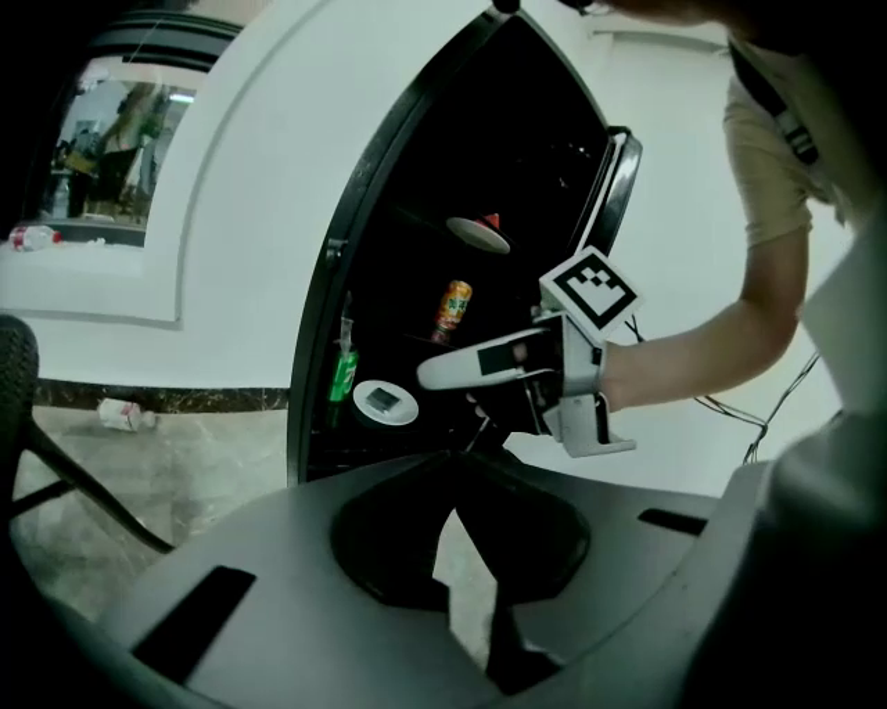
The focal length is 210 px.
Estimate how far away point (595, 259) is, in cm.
14.1
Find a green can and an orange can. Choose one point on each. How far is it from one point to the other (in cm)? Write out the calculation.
Green can: pixel (343, 375), depth ≈ 36.1 cm
Orange can: pixel (453, 309), depth ≈ 45.2 cm
Difference in the image plane ≈ 24.8 cm
Depth difference = 45.2 - 36.1 = 9.1 cm
Straight-line distance = sqrt(difference in the image plane^2 + depth difference^2) = sqrt(24.8^2 + 9.1^2) = 26.4 cm
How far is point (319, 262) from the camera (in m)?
0.18
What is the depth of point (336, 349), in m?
0.35
